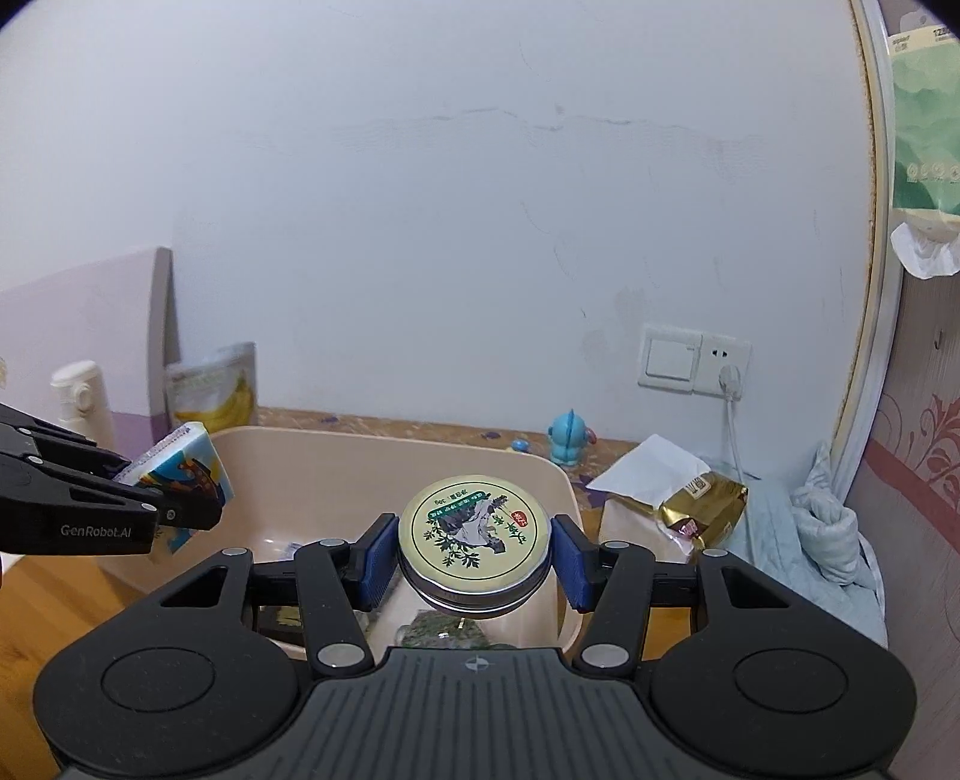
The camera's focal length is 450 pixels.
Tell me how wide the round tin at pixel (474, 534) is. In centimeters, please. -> 4.3
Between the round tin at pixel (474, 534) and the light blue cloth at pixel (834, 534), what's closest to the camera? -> round tin
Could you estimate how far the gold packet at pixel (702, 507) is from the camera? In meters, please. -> 0.370
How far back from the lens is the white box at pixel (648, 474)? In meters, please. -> 0.416
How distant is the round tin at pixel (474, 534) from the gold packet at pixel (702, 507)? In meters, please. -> 0.323
